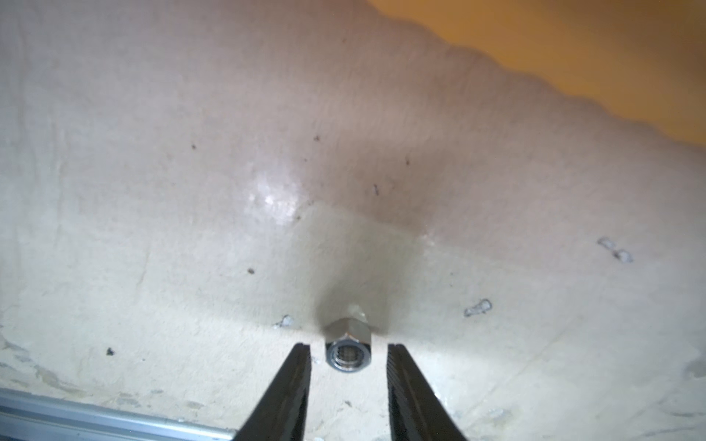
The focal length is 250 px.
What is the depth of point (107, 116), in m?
0.078
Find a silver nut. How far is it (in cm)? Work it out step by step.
Position in the image: (349, 337)
Edge pixels: (325, 345), (370, 345)
Apparent size = 370 − 325 = 45 px
True size ≈ 1.8 cm
Depth = focal length × true size ÷ apparent size = 250 × 1.8 ÷ 45 = 10.0 cm
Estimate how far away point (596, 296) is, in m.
0.095
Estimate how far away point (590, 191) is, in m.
0.080
